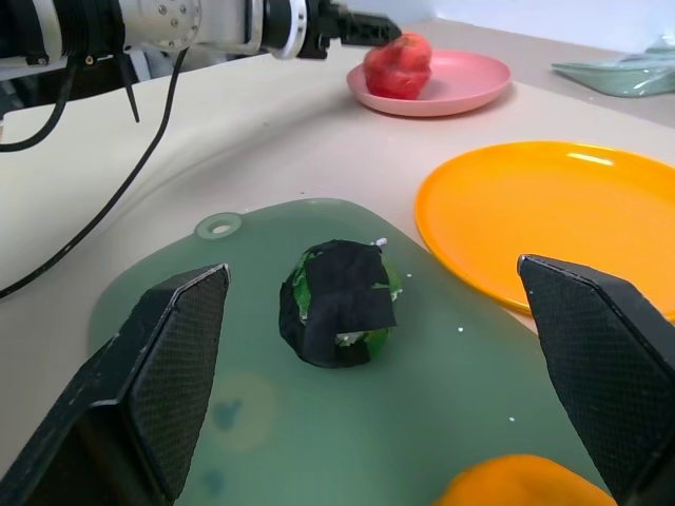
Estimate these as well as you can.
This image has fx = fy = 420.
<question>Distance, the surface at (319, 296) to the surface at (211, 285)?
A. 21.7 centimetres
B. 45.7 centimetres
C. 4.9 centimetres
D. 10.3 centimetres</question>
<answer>D.</answer>
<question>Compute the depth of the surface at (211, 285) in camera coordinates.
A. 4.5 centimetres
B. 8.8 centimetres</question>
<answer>B.</answer>
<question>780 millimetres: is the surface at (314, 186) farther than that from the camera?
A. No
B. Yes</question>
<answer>A.</answer>
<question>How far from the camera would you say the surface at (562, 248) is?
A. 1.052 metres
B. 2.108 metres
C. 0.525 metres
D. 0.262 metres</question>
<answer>D.</answer>
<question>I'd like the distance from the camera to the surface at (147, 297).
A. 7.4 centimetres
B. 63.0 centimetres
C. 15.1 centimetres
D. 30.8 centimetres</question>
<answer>A.</answer>
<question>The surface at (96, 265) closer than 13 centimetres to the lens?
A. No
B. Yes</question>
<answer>A.</answer>
